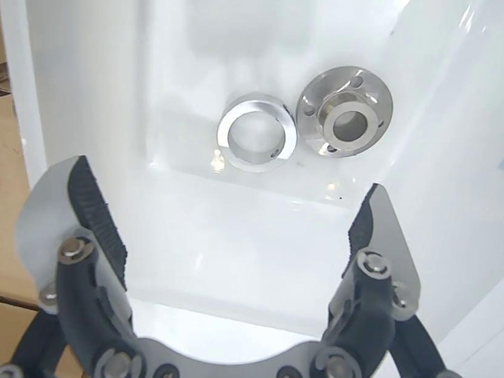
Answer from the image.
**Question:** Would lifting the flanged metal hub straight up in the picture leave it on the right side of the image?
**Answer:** Yes.

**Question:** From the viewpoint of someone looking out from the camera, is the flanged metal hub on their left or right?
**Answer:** Right.

